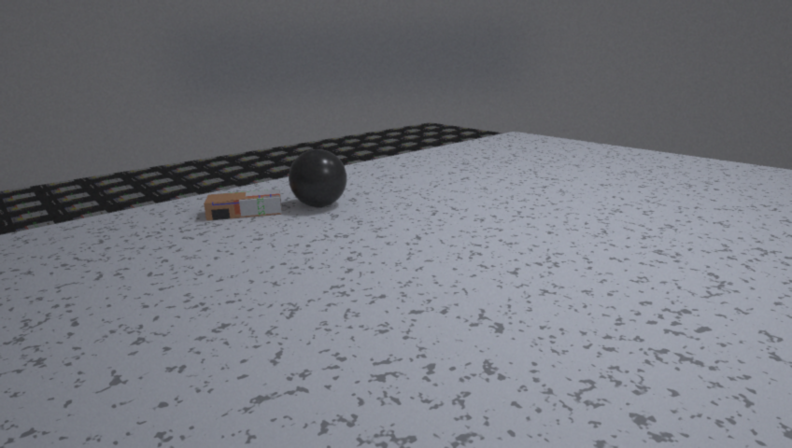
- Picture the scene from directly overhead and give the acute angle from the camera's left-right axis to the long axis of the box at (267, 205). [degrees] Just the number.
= 12
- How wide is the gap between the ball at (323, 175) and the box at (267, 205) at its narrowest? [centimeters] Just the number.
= 1.3
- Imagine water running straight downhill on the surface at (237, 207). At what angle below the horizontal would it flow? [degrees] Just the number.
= 90
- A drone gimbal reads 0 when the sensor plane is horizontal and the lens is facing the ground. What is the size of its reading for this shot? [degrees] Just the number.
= 70
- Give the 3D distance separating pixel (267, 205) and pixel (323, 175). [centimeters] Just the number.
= 7.2
